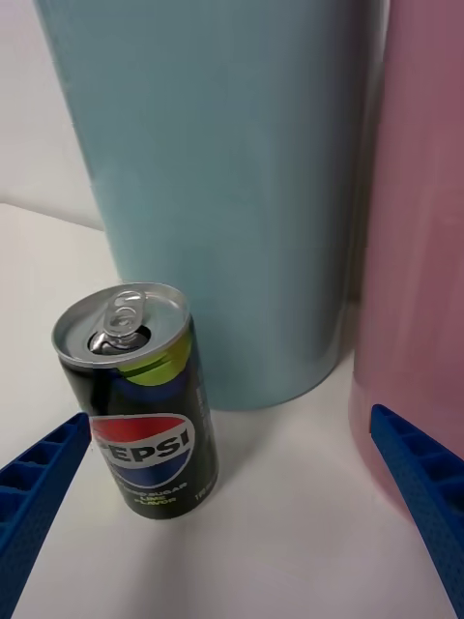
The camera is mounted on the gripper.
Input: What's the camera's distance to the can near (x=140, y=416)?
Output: Roughly 139 mm.
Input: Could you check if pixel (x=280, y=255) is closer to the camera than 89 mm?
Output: no
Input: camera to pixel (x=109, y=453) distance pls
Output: 155 mm or so.
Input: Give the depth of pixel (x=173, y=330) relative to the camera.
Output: Depth: 137 mm.
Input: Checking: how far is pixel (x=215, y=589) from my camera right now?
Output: 157 mm, roughly.
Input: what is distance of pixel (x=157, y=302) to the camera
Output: 154 mm from the camera.
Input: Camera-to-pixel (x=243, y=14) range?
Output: I'd estimate 122 mm.
